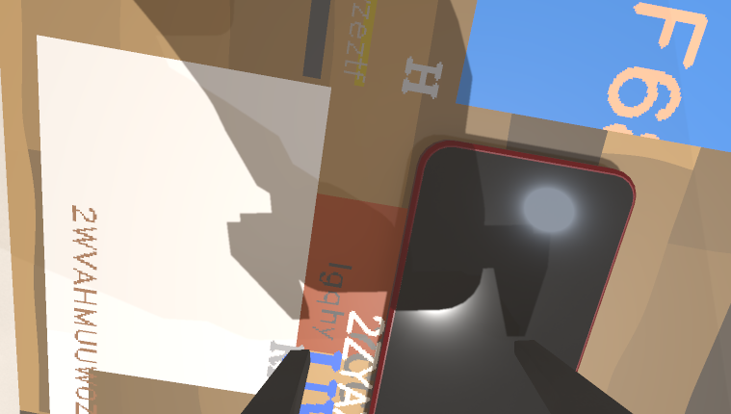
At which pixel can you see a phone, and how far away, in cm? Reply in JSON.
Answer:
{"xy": [492, 286], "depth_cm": 13.8}

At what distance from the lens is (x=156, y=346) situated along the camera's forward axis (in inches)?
6.17

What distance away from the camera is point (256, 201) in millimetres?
142

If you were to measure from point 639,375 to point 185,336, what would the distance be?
0.590ft

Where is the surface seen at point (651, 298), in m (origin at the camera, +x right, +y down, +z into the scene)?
(0.108, 0.035, 0.146)

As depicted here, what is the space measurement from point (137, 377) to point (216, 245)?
0.222 ft

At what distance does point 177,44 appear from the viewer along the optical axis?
0.430ft

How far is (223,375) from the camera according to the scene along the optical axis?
0.16 meters

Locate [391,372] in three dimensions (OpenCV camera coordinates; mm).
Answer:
(10, 62, 147)

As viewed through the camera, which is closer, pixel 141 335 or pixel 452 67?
pixel 452 67

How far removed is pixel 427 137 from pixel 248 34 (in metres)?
0.07

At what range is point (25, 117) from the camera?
0.14 metres

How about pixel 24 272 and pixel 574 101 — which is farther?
pixel 24 272

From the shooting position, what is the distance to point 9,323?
0.519ft

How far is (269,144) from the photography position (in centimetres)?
13.7

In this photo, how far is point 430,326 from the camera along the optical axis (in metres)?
0.14

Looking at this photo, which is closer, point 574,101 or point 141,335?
point 574,101

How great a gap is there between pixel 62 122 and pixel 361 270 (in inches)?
4.52
